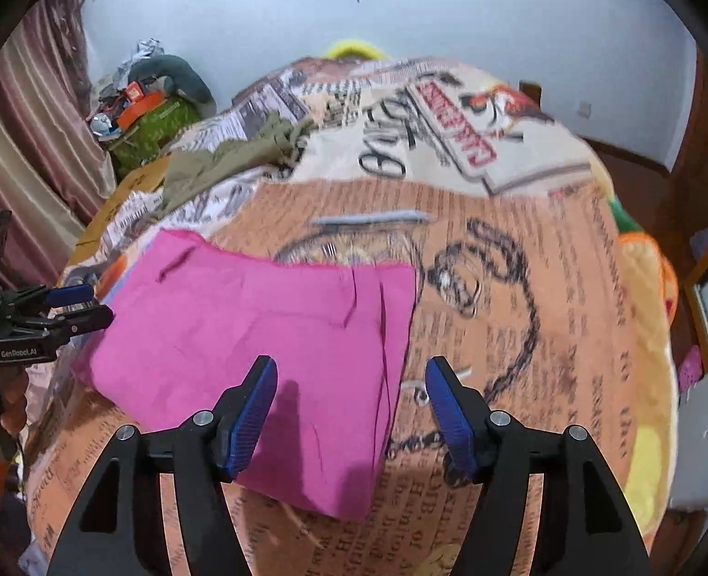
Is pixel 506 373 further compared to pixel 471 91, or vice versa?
pixel 471 91

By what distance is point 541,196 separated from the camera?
0.778 feet

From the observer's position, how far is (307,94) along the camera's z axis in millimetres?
493

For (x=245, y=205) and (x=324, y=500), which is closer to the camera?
(x=324, y=500)

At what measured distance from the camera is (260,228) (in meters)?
0.285

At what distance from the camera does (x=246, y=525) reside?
0.323 feet

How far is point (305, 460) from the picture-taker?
11.4cm

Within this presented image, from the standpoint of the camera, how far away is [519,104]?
299 millimetres

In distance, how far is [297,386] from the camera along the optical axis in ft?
0.462

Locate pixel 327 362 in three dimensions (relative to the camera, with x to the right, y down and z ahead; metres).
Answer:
(-0.014, 0.040, 0.151)

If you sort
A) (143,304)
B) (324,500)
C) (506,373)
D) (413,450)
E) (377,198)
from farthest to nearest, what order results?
1. (377,198)
2. (143,304)
3. (506,373)
4. (413,450)
5. (324,500)

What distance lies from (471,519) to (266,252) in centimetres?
25.6

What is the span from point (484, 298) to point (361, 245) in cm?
10.9

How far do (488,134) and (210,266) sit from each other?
360 millimetres

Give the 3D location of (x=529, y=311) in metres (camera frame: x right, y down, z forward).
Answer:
(0.130, 0.016, 0.181)

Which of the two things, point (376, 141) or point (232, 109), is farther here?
point (232, 109)

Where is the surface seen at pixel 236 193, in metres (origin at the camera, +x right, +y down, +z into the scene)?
(-0.150, -0.122, 0.332)

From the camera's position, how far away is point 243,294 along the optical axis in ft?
0.621

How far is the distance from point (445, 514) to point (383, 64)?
2.525 ft

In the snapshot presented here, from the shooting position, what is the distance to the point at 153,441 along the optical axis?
0.060 metres

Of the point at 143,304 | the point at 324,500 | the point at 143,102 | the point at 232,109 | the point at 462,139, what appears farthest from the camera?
the point at 143,102

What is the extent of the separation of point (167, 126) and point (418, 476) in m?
1.777

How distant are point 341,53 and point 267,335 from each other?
4.800 ft
